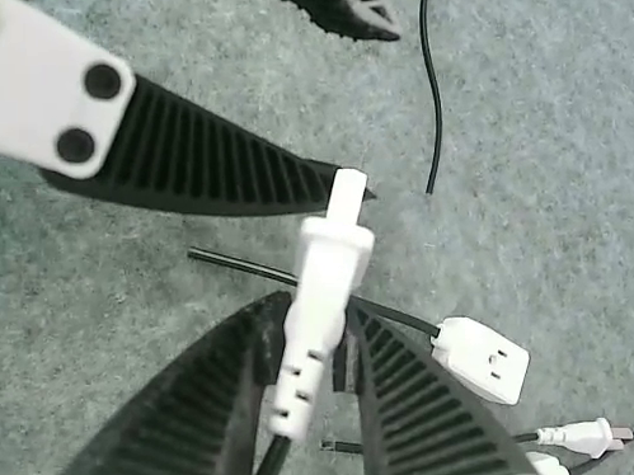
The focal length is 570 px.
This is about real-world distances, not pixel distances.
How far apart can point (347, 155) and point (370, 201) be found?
0.089 ft

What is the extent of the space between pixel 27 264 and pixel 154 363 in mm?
67

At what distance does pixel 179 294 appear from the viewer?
0.27 m

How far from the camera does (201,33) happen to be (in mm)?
288

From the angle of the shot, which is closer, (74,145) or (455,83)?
(74,145)

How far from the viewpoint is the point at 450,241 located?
0.32 meters

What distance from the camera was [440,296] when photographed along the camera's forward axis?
0.31 m

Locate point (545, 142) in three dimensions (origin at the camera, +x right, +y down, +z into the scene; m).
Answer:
(0.143, -0.059, 0.350)

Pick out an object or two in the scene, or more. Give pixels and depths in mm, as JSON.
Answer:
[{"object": "white two-prong plug", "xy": [329, 250], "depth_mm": 108}]

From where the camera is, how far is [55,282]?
25.1 centimetres

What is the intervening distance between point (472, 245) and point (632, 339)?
12.6 cm

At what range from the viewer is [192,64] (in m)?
0.28

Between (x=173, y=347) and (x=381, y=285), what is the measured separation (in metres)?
0.11

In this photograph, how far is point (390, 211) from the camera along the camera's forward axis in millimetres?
306

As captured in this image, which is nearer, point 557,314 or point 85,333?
point 85,333

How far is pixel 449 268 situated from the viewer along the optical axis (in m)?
0.31

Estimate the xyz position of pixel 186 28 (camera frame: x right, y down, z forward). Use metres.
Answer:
(-0.064, -0.103, 0.286)
